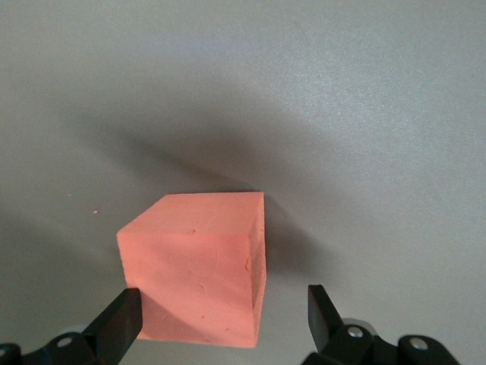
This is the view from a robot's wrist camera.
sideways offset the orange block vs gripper 0.5 inches to the left
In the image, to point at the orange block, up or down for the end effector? up
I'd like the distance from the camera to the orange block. approximately 5.2 inches
